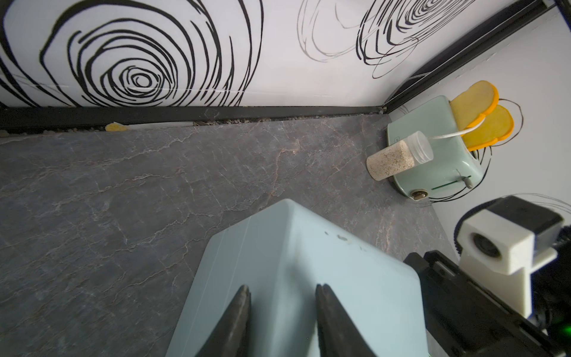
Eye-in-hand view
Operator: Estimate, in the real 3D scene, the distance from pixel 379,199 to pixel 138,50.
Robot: 49.8 centimeters
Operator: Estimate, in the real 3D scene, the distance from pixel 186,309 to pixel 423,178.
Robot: 52.8 centimeters
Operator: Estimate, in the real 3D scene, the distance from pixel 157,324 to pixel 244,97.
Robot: 30.9 centimeters
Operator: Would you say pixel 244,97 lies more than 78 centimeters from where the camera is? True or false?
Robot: false
